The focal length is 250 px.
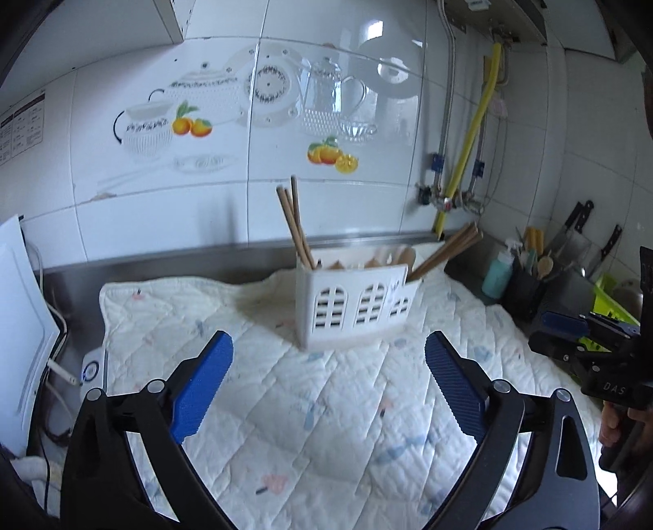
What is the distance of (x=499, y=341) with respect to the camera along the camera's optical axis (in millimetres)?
397

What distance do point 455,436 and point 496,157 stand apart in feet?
2.304

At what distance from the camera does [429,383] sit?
1.058 ft

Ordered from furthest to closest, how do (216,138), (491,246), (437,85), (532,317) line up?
(491,246)
(532,317)
(437,85)
(216,138)

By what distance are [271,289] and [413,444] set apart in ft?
1.112

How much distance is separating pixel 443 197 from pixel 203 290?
0.496 metres

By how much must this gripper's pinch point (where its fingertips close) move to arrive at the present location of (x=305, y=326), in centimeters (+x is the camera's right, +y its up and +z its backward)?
(-3.3, -5.4, -21.8)

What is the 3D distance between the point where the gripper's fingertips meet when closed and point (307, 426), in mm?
204

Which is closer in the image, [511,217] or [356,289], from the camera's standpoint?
[356,289]

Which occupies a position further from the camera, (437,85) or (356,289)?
(437,85)

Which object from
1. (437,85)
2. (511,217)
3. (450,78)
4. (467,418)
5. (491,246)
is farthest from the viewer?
(491,246)

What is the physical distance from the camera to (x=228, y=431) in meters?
0.229

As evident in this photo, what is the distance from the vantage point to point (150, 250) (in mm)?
357

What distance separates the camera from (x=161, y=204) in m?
0.334

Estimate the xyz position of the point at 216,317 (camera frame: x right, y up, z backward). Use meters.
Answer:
(-0.195, -0.095, -0.402)

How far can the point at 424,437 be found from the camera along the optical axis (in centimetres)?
24.3

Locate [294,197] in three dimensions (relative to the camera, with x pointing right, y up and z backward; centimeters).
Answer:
(-4.3, 8.4, -31.1)

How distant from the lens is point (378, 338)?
40.1 centimetres

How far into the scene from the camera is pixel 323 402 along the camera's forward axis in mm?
289

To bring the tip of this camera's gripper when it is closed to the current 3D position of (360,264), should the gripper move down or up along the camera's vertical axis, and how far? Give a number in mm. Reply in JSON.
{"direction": "up", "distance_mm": 34}

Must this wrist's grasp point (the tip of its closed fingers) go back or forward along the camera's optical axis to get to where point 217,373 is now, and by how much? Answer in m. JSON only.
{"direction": "back", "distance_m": 0.037}

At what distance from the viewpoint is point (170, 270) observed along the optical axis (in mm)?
367

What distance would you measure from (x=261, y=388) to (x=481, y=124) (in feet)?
2.327

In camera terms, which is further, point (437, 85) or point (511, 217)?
point (511, 217)

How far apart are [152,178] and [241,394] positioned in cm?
34.7

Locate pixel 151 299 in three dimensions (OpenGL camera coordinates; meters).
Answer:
(-0.307, -0.062, -0.354)

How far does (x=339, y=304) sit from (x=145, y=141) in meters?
0.386
